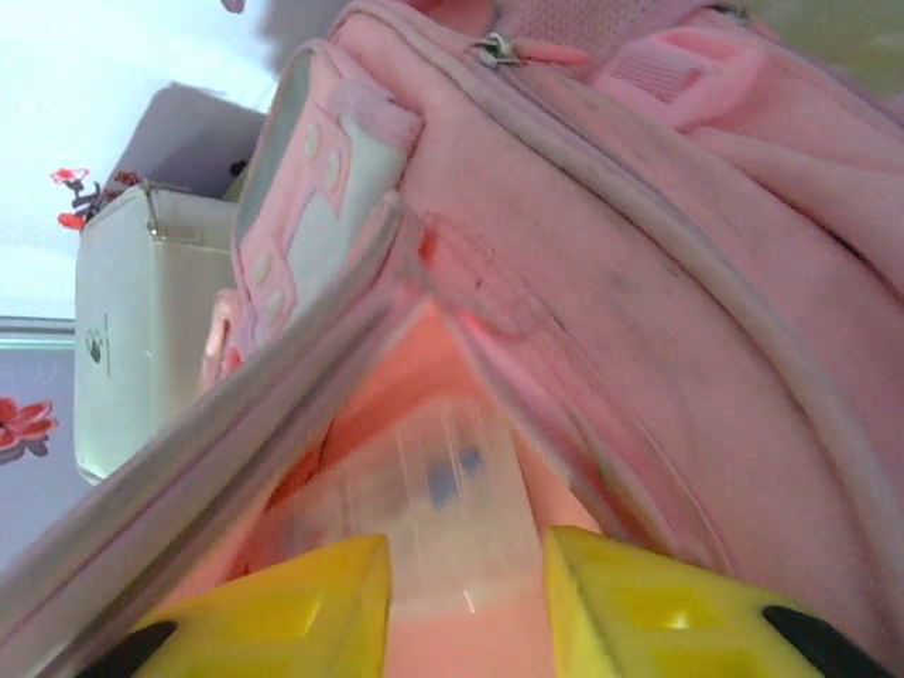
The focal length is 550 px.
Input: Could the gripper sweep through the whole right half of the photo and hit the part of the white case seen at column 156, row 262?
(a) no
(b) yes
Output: (a) no
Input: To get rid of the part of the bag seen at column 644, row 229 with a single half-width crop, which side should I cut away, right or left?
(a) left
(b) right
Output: (b) right
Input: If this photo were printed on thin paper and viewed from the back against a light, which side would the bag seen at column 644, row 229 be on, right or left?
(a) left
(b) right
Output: (a) left
